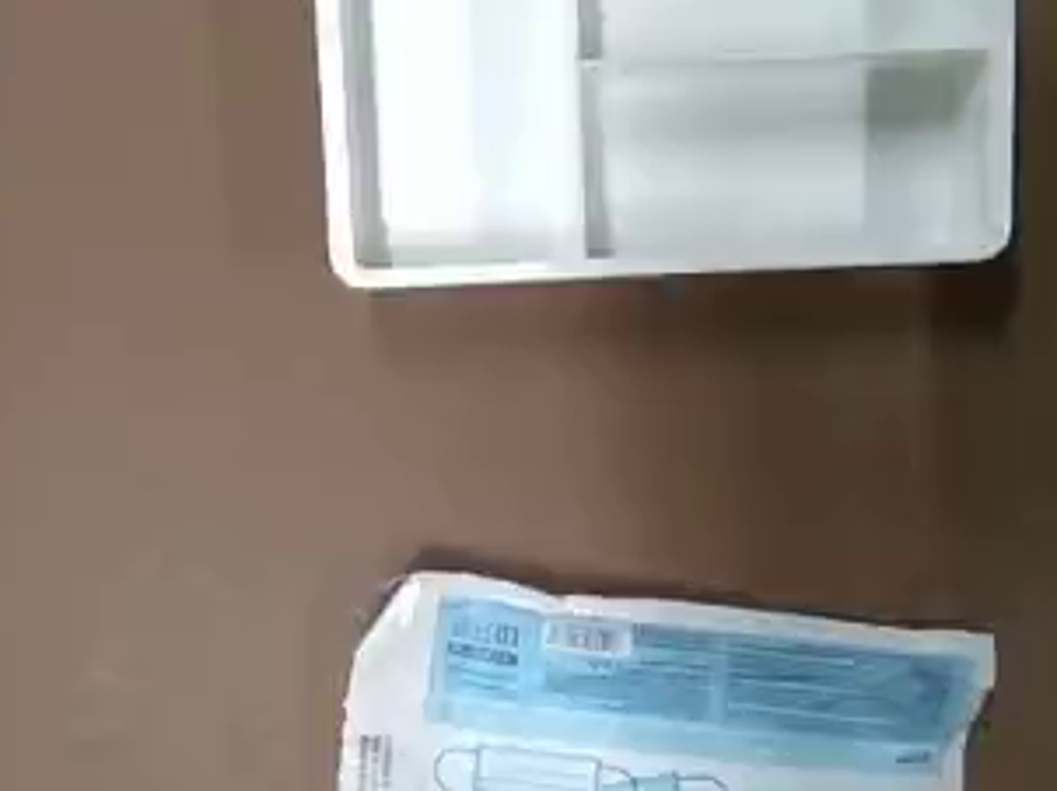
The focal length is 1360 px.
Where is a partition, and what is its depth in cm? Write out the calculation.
Pixel: (663, 47)
Edges: (319, 72), (1015, 40)
Apparent size = √((1015 - 319)² + (72 - 40)²) = 697 px
Actual size ≈ 23.6 cm
Distance = focal length · actual size / apparent size = 1360 · 23.6 / 697 = 46.0 cm
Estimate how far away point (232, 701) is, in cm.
53.0
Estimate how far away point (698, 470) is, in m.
0.51
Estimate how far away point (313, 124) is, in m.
0.49
